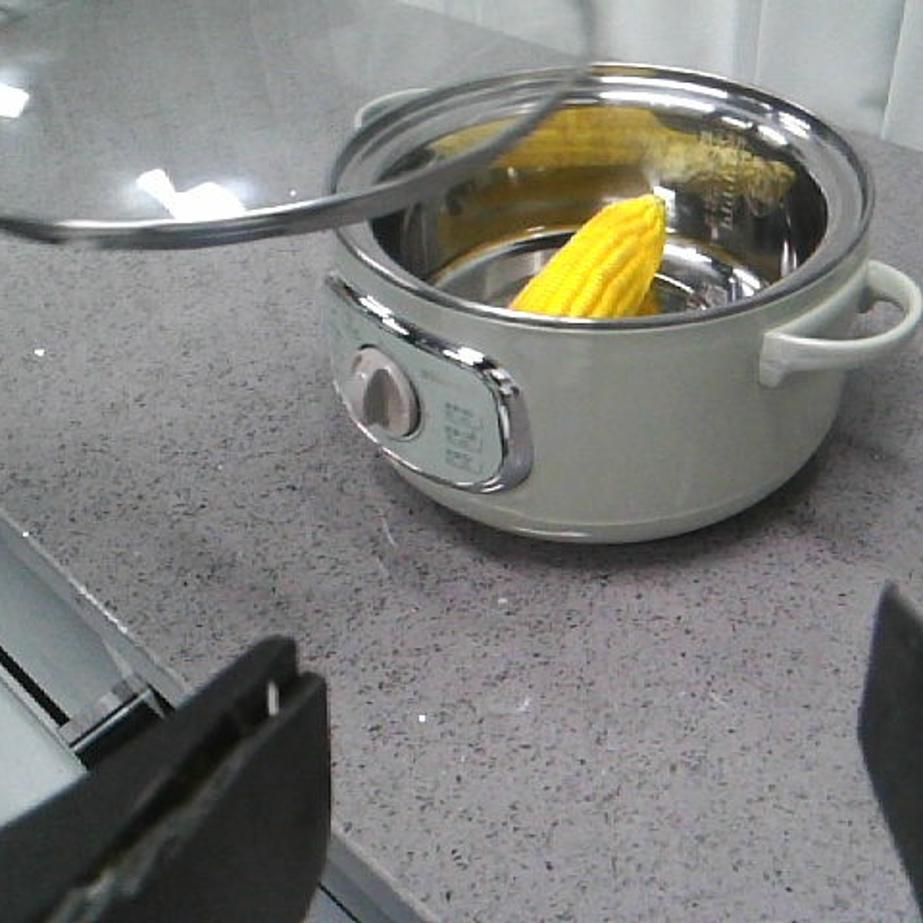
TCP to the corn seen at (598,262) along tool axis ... 343 millimetres
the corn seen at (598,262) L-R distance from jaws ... 7 millimetres right
